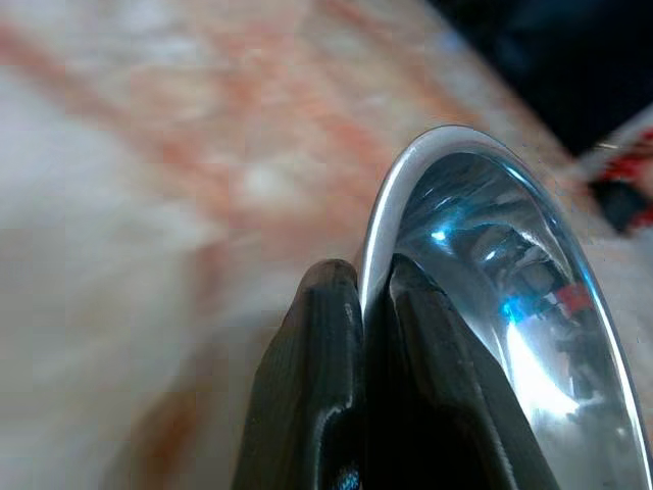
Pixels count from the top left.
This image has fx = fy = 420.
the point at (105, 211) z distance from camera: 14.1 cm
the point at (27, 88) z-depth: 15.0 cm
the point at (252, 100) camera range: 23.6 cm
closer one (the point at (304, 292), the point at (59, 194)): the point at (304, 292)
the point at (127, 209) depth value: 14.6 cm
depth at the point at (120, 392): 11.2 cm
the point at (252, 100) distance from the point at (59, 194): 12.9 cm
